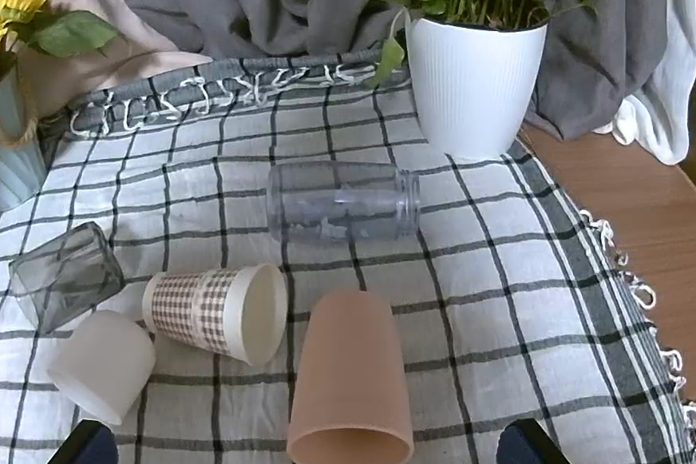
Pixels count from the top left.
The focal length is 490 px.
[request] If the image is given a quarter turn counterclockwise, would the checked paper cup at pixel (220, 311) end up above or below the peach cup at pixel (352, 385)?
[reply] below
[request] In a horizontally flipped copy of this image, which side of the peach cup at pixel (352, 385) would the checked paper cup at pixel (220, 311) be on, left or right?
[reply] right
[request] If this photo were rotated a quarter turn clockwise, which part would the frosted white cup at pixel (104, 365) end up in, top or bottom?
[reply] top
